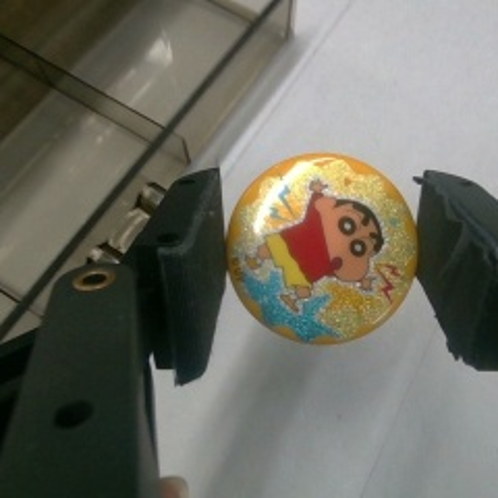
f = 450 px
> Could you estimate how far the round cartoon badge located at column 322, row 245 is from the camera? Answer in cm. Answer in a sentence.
The estimated depth of the round cartoon badge located at column 322, row 245 from the camera is 9.8 cm.
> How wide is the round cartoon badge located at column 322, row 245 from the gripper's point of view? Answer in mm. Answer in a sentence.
To grasp the round cartoon badge located at column 322, row 245, the gripper must open about 44 mm.
